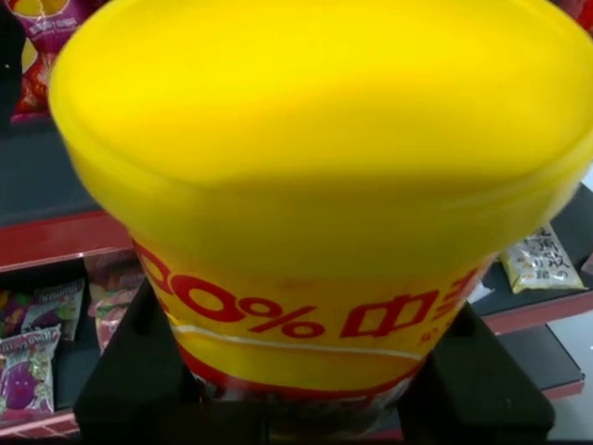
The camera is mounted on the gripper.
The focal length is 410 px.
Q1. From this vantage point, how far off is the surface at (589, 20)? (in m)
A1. It's about 0.383 m away.

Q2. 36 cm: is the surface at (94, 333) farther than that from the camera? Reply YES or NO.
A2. YES

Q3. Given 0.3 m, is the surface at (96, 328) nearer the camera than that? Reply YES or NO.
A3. NO

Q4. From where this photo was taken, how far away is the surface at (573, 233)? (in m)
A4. I'd say 0.881 m.

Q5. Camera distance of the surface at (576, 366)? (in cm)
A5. Close to 108.8 cm.

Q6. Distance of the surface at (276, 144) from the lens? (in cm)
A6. The surface at (276, 144) sits about 4.5 cm away.

